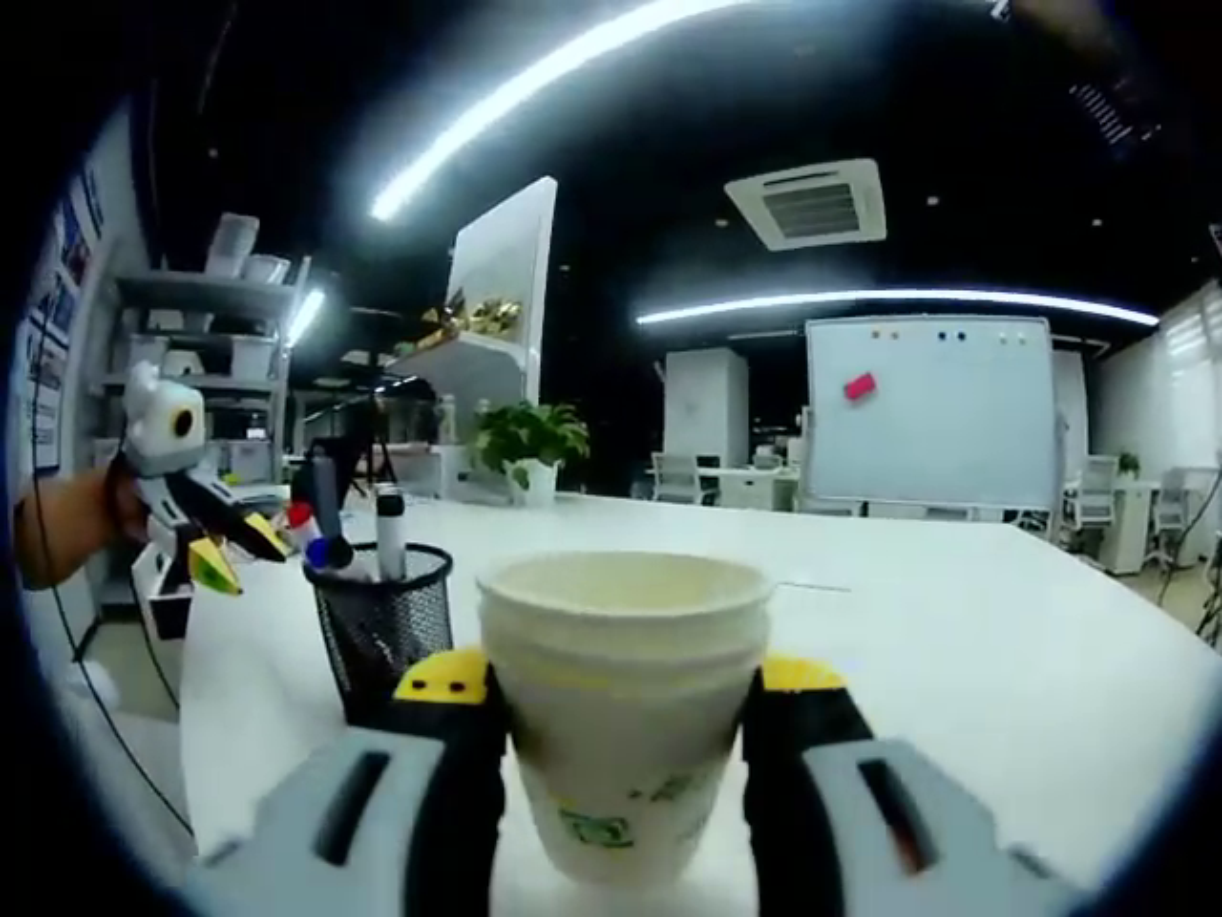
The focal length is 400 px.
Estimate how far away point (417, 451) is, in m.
1.191
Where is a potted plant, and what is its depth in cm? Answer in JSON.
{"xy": [524, 440], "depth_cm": 103.5}
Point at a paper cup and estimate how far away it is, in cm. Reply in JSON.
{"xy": [625, 654], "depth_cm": 5.9}
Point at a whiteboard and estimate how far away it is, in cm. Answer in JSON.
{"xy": [951, 428], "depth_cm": 92.2}
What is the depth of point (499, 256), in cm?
154.9
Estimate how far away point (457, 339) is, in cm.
118.9
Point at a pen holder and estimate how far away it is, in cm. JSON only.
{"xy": [379, 625], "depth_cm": 14.9}
